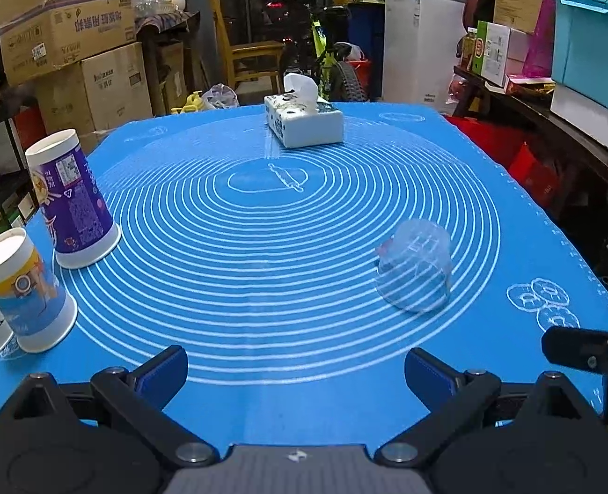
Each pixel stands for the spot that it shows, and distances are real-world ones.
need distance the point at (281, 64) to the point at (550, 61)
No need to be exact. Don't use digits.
one hundred thirty-nine centimetres

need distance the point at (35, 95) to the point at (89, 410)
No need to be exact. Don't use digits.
one hundred twenty-eight centimetres

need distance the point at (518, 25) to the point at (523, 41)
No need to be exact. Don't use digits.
nine centimetres

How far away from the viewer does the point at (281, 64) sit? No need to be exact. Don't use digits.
one hundred seventy-four centimetres

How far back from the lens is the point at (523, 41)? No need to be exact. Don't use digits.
seventy-seven centimetres

